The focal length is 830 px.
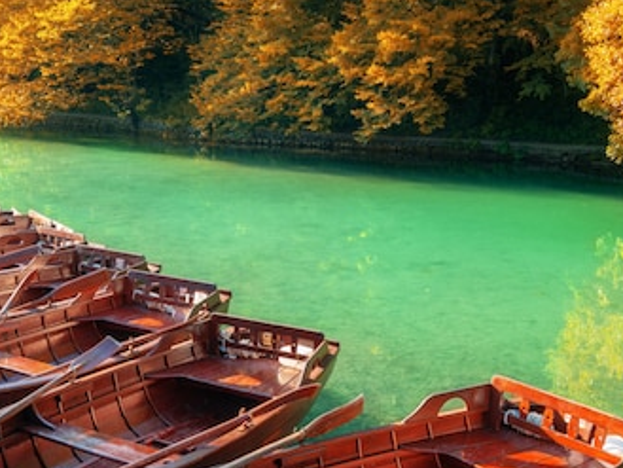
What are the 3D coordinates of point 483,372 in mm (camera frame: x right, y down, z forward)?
(1924, 1560, 9461)

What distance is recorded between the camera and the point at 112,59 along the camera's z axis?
30.7 metres

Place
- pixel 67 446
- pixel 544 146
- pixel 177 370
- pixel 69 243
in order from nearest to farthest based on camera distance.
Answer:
pixel 67 446 → pixel 177 370 → pixel 69 243 → pixel 544 146

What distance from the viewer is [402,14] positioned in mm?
23667

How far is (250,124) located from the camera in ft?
96.5

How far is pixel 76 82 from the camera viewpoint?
106ft

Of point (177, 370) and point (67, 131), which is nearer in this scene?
point (177, 370)

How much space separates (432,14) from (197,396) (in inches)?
714

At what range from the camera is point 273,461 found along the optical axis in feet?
16.7

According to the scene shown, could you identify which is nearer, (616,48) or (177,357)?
(177,357)

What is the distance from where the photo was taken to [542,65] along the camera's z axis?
79.7 ft

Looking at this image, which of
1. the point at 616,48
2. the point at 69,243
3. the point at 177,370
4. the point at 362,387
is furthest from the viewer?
the point at 616,48

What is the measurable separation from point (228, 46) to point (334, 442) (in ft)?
83.2

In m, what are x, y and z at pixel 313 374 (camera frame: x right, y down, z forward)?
(0.01, 1.18, 6.95)

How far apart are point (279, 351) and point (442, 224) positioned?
10787 mm

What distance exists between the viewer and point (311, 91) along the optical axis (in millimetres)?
27268

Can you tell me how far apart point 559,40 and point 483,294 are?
483 inches

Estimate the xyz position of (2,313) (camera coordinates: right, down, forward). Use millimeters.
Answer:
(-2879, 740, 7479)

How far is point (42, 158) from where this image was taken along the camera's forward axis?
27.9m

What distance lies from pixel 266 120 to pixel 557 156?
1023 cm

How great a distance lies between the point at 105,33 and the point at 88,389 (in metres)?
26.2

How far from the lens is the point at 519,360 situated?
9.94 metres
